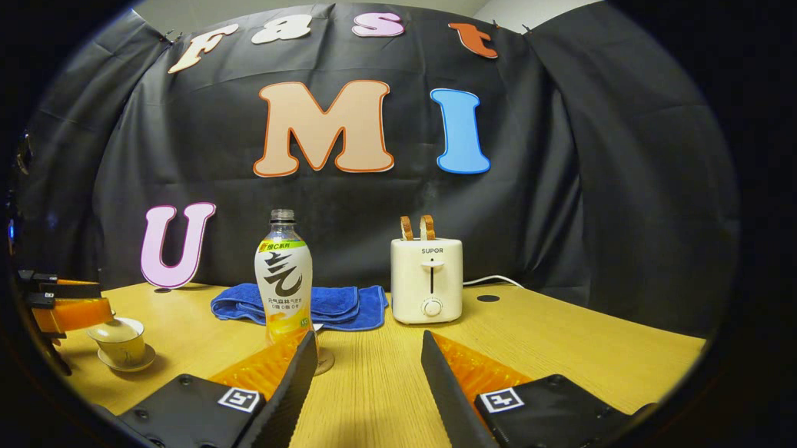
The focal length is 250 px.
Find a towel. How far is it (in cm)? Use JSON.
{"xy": [345, 308], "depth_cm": 41.8}
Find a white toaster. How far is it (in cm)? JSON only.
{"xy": [426, 260], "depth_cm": 37.5}
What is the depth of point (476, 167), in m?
0.59
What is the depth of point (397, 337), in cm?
33.8
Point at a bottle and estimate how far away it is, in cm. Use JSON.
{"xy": [283, 260], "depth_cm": 21.7}
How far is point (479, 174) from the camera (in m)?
0.59
